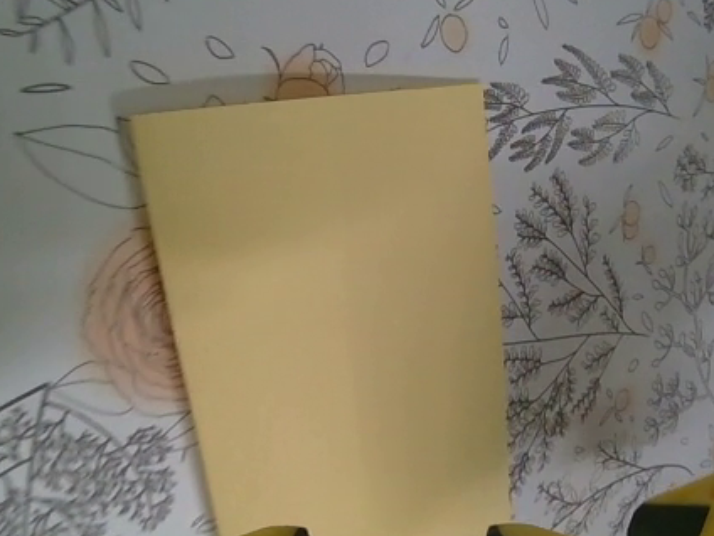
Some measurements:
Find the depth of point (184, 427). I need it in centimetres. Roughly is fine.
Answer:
about 14 cm
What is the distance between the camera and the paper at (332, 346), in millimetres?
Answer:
about 160 mm
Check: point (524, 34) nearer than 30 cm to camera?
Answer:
yes
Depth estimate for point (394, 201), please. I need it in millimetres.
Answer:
about 166 mm
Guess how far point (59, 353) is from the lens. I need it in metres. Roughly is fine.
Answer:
about 0.13 m
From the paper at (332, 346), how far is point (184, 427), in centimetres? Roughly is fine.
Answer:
about 4 cm
